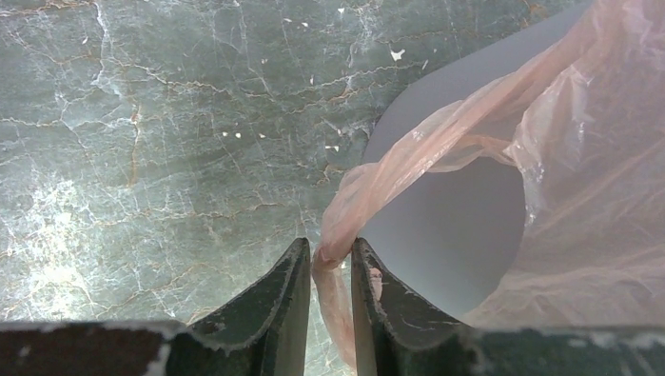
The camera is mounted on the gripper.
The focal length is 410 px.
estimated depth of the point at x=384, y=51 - 0.27m
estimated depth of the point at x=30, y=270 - 0.19m
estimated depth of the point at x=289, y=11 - 0.24m
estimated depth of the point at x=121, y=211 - 0.21m
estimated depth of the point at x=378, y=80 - 0.27m
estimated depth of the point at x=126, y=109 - 0.21m
